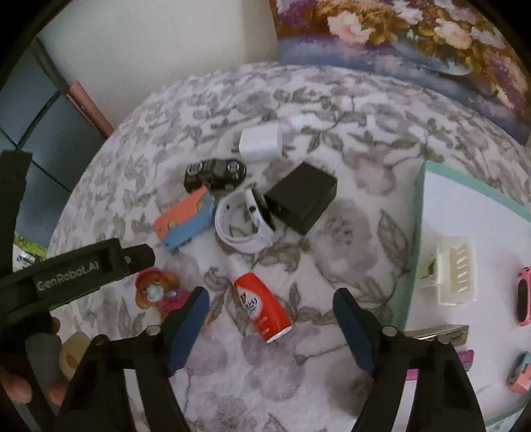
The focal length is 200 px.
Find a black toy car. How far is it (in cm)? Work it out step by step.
Pixel: (215, 172)
Opposite edges: (213, 158), (216, 190)
Span in pixels = sqrt((216 - 213)**2 + (190 - 158)**2) = 32 px
Physical span ~ 3.4 cm
Distance = focal length * physical span / span in pixels = 200 * 3.4 / 32 = 21.2 cm
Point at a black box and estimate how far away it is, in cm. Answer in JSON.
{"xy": [300, 201], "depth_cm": 15.4}
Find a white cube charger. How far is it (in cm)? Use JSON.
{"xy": [260, 144], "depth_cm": 19.8}
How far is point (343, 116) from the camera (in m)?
0.22
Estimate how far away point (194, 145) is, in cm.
26.5
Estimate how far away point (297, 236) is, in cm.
17.3
